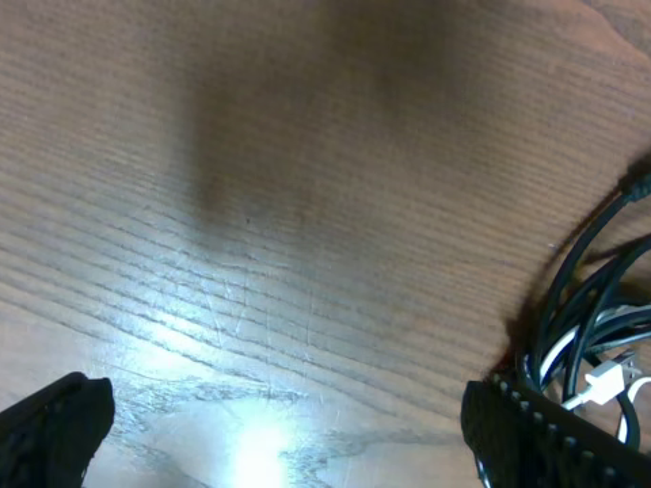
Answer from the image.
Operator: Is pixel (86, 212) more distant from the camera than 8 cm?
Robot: Yes
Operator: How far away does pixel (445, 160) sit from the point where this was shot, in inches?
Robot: 7.6
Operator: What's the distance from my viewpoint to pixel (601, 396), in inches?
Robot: 7.6
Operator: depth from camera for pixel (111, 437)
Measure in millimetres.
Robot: 192
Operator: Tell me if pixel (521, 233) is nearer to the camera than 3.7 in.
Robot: No
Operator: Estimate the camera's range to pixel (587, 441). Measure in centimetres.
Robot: 6.8
